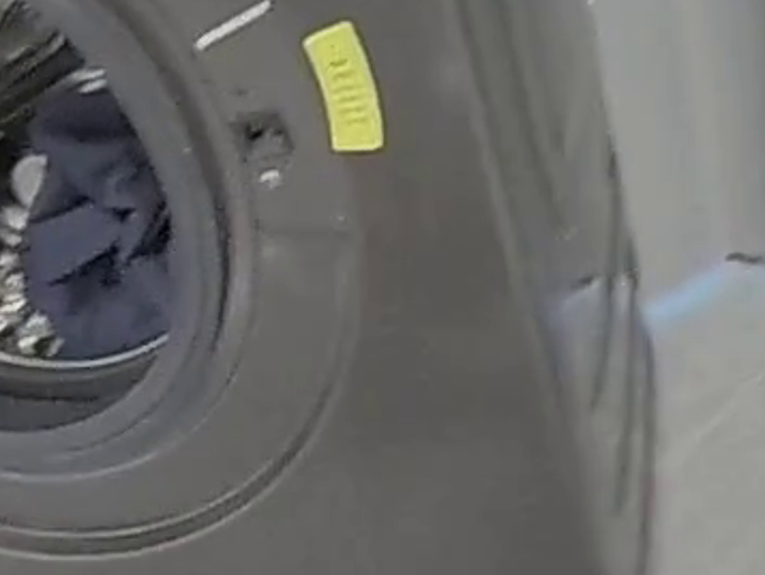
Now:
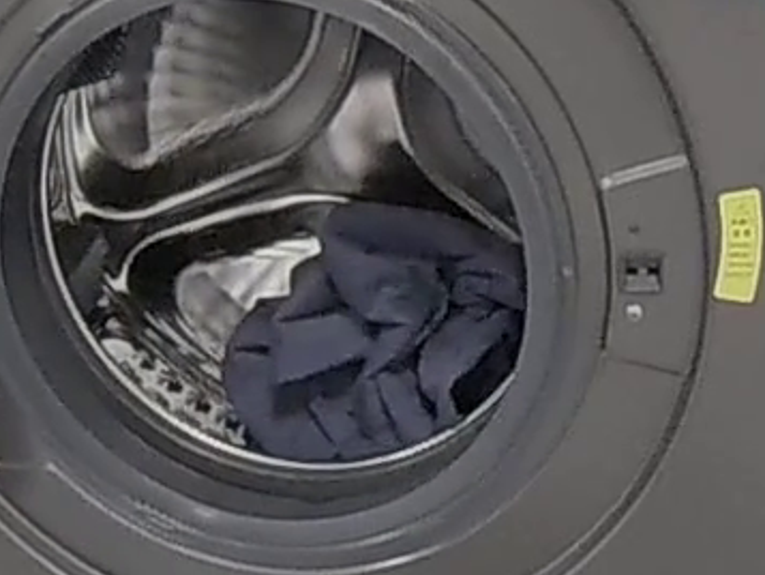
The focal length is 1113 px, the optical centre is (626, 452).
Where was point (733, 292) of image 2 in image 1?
[356, 141]
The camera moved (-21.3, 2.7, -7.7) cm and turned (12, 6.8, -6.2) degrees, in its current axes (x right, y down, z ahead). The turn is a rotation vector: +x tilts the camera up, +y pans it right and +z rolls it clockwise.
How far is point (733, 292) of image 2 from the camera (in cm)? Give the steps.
In image 1: (356, 141)
Lens distortion: too large to triangulate
Depth ≈ 54.1 cm
